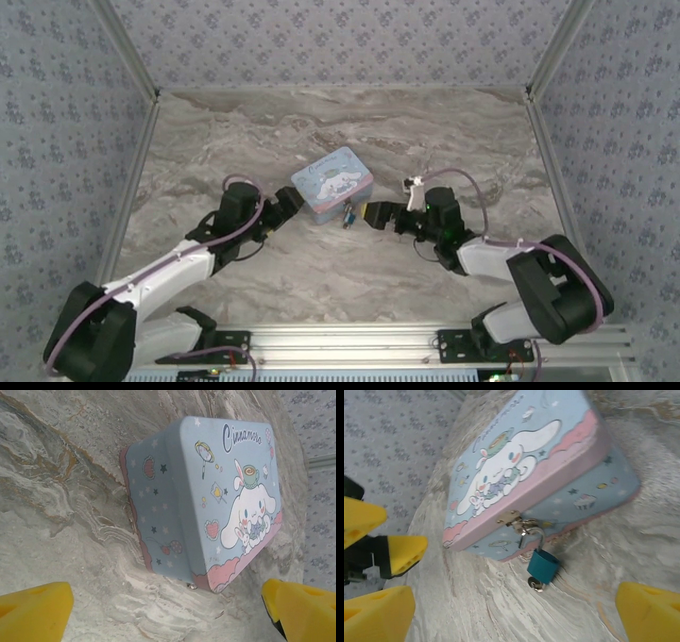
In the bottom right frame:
Q1. the depth at the tin at (522, 458)?
A1. 15.5 cm

Q2. Relative to the camera, is the table at (476, 610) farther off than the point at (434, 398)?
A2. no

Q3. Let me know the depth of the key at (535, 586).
A3. 19.3 cm

Q4. Of the two, the point at (358, 526) and the point at (671, 503), which is closest to the camera?
A4. the point at (671, 503)

Q5. is the point at (380, 551) nearer to camera compared to the hasp at (512, 518)
A5. no

Q6. Camera-to-point at (400, 610) range?
A6. 8.5 cm

Q7. Estimate the camera's range to the point at (530, 585).
A7. 19.6 cm

Q8. Depth reading at the point at (379, 596)?
A8. 8.0 cm

